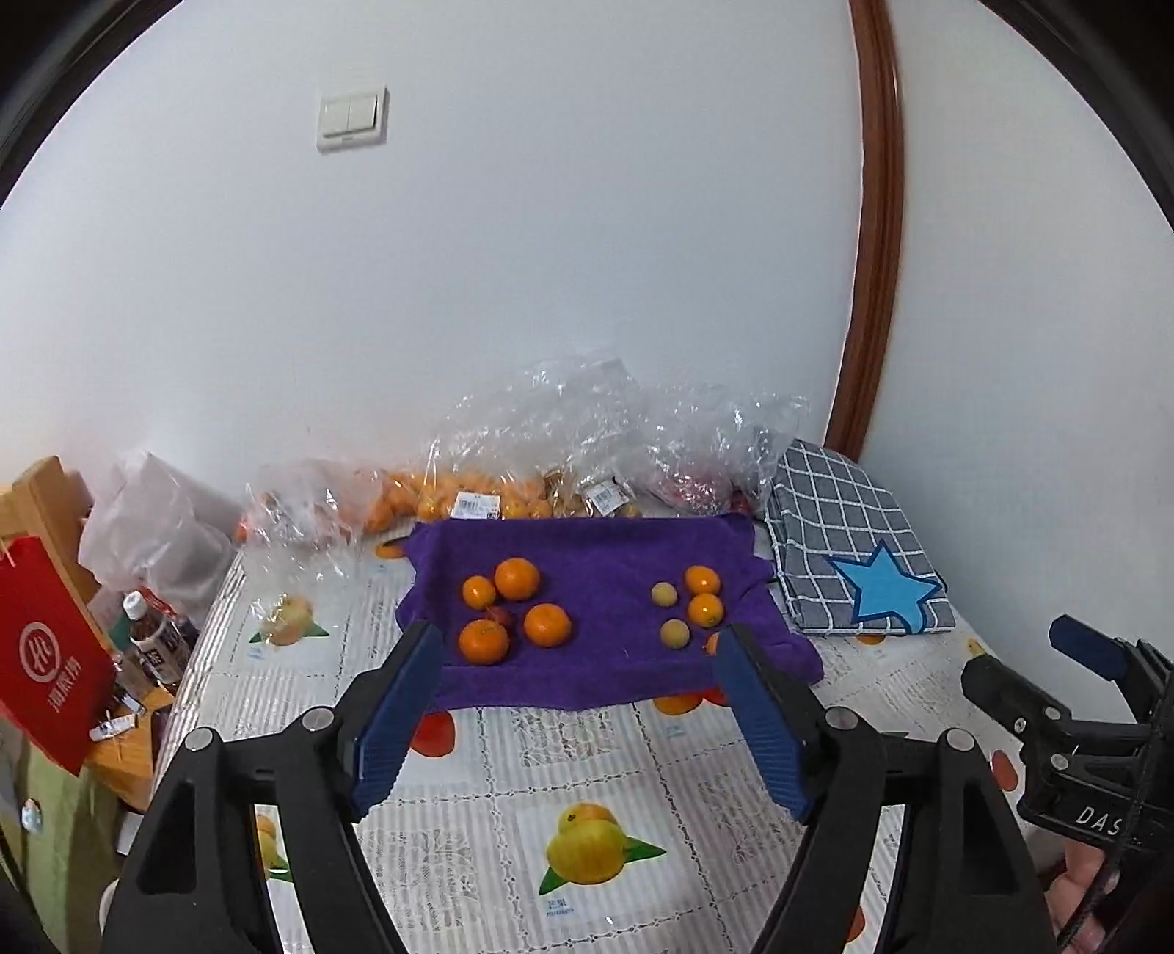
Q: What's the minimum gripper opening that fits around the fruit near <548, 627> in millimetres?
A: 40 millimetres.
Q: How far is the orange near <515, 577> away from the purple towel near <601, 568> in millimetres?
A: 106 millimetres.
